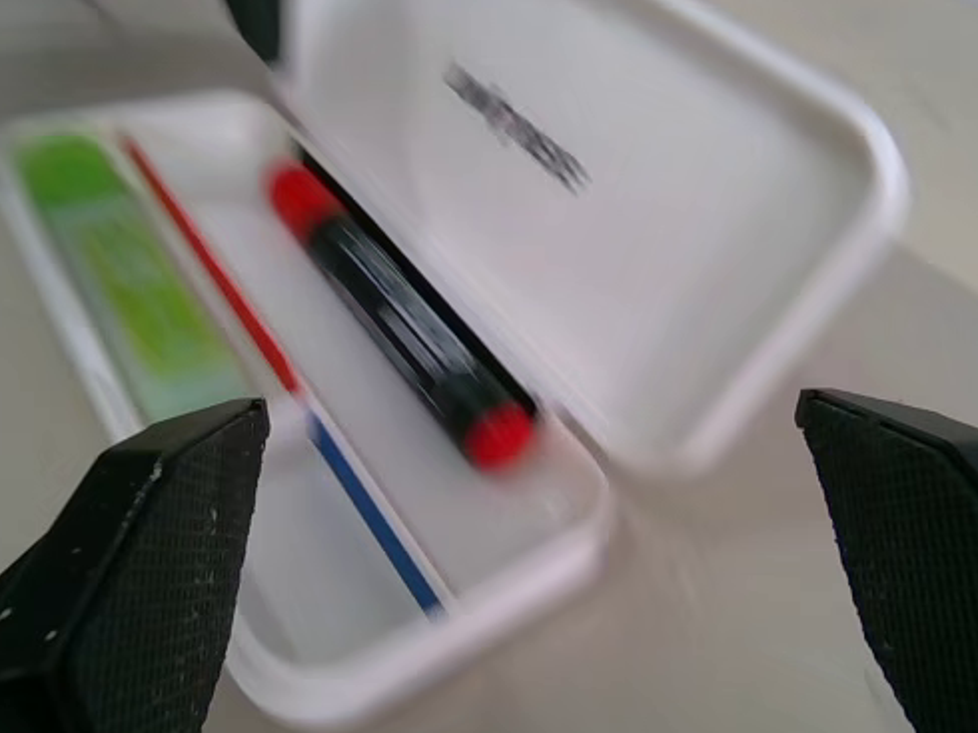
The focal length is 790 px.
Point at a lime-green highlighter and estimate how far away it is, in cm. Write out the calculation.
Pixel: (172, 354)
Edges: (80, 297), (167, 252)
Size in pixels = sqrt((167 - 80)^2 + (297 - 252)^2) = 98 px
Actual size ≈ 2.6 cm
Distance = focal length * actual size / size in pixels = 790 * 2.6 / 98 = 21.0 cm
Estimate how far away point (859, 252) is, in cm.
15.2
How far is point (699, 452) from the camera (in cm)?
17.9
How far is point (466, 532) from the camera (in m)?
0.179
